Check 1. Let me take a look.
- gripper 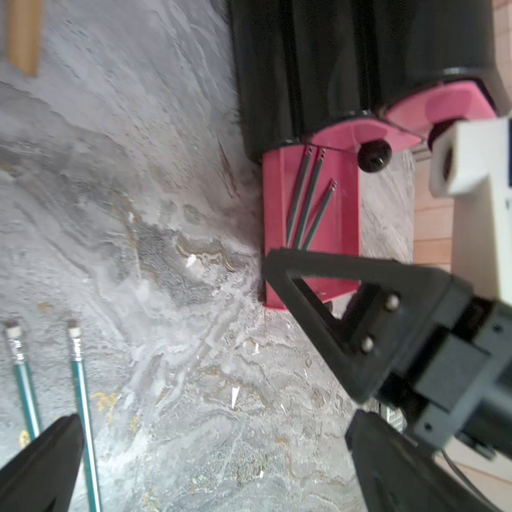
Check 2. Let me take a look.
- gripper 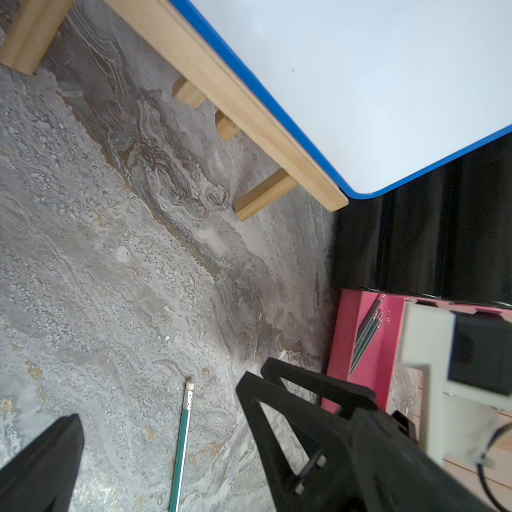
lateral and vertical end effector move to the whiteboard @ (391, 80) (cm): right 8.5, then up 9.8
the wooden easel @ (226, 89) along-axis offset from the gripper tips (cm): 9.1
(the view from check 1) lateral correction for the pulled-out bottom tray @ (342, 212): right
